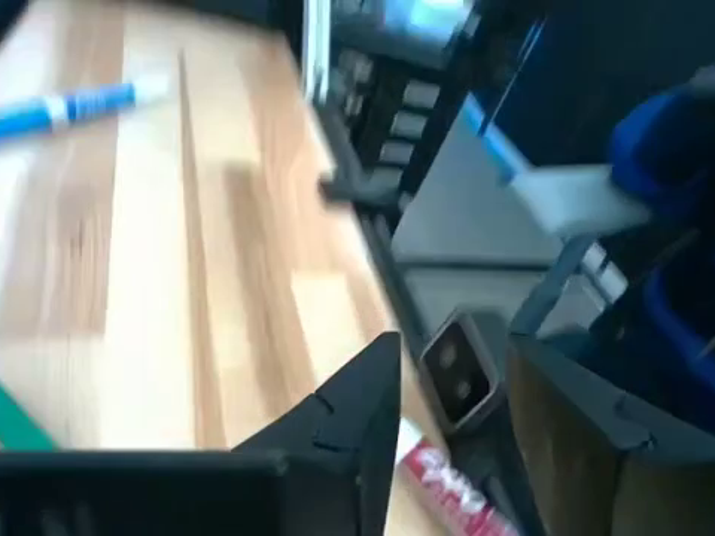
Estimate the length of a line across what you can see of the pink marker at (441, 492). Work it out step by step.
Real size ≈ 1.9 cm
Edges: (429, 505), (462, 474)
Size in the image = √((462 − 429)² + (505 − 474)²) = 45 px
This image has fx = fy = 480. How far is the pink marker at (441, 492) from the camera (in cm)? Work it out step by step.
Distance = focal length × real size ÷ size in the image = 480 × 1.9 ÷ 45 = 20.3 cm
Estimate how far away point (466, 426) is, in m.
0.218
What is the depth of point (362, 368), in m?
0.085
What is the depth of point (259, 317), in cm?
24.2
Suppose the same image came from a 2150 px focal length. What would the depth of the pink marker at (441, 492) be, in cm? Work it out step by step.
Distance = focal length × real size ÷ size in the image = 2150 × 1.9 ÷ 45 = 90.8 cm
